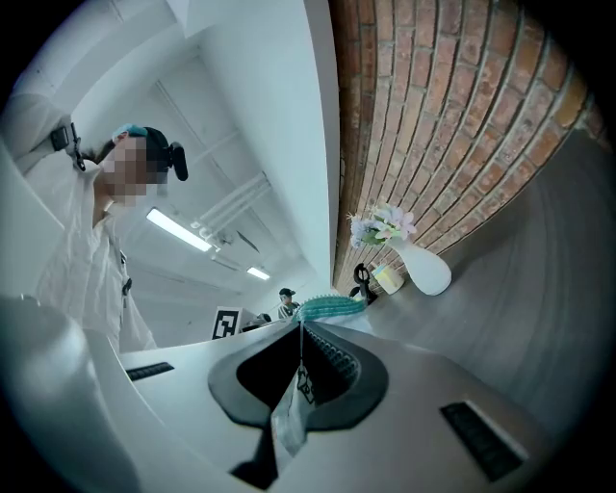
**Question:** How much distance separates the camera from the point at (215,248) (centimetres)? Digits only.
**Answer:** 243

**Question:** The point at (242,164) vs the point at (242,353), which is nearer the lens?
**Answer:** point at (242,353)

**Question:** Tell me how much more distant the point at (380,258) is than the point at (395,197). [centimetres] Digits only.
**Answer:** 48

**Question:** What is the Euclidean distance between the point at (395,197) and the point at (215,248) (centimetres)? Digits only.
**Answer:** 276

